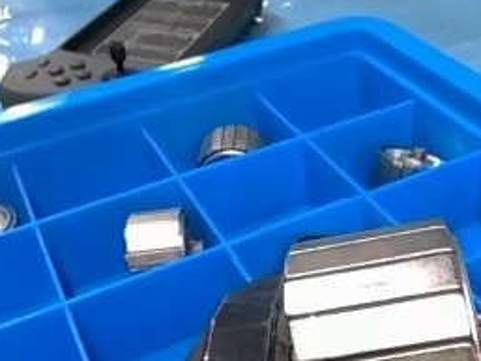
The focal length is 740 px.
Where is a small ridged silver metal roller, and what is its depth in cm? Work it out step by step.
Location: (227, 143)
Edges: (199, 149), (258, 133)
Size in pixels = √((258 − 199)² + (149 − 133)²) = 61 px
Actual size ≈ 2.6 cm
Distance from the camera = focal length × actual size ÷ size in pixels = 740 × 2.6 ÷ 61 = 31.5 cm
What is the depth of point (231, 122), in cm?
33.8
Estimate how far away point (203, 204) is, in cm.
29.3
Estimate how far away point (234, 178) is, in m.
0.297
